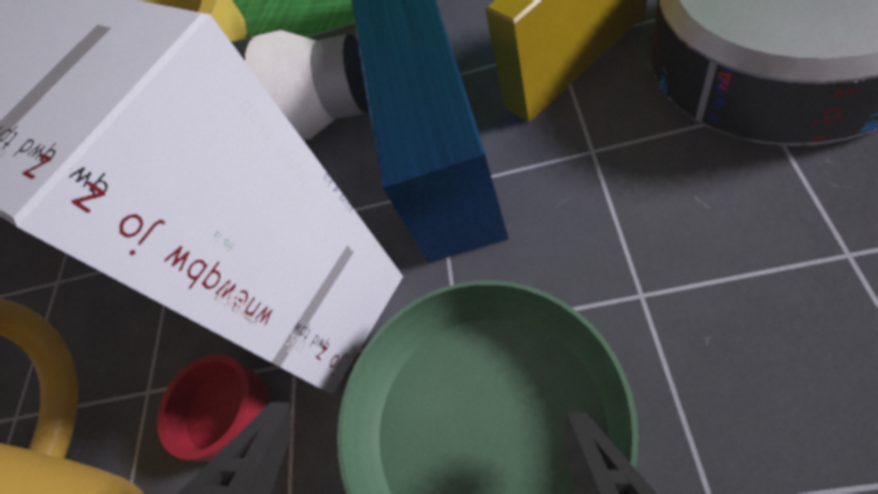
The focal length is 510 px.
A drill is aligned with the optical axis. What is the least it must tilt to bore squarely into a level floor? 32°
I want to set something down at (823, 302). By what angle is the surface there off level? 0°
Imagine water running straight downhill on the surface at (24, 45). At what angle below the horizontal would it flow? 0°
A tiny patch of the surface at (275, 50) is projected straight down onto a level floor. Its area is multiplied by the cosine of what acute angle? 25°
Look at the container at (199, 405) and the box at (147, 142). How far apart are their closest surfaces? 0.6 centimetres
